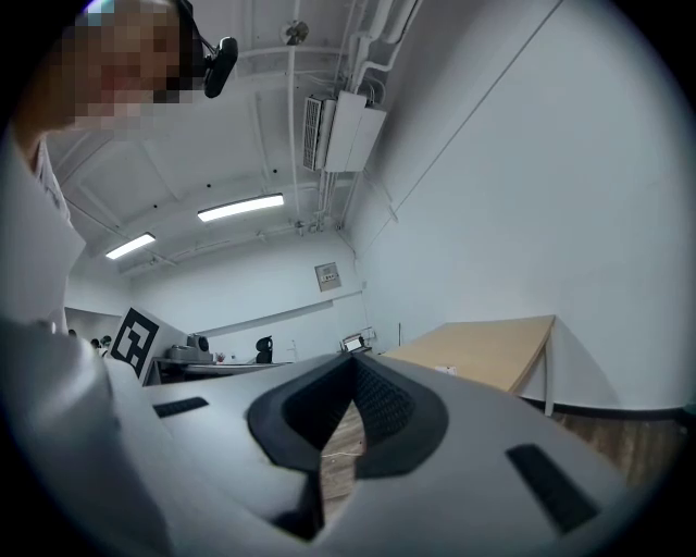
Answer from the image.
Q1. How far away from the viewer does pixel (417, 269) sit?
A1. 5.9 feet

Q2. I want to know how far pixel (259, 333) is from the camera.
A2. 9.5 feet

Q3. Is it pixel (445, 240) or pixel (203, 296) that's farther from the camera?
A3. Pixel (203, 296)

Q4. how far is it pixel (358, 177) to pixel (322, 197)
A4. 2.2 feet

